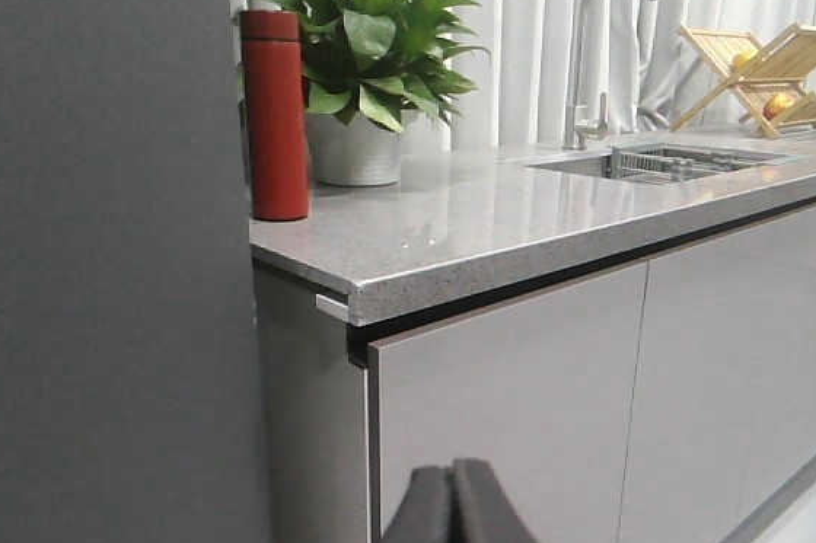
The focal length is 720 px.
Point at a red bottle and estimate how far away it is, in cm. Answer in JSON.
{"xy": [277, 109], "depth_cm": 85.0}
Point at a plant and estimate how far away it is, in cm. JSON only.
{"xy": [369, 40], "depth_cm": 100.4}
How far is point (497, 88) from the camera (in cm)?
164.0
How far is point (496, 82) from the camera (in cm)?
163.4
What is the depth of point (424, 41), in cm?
109.8
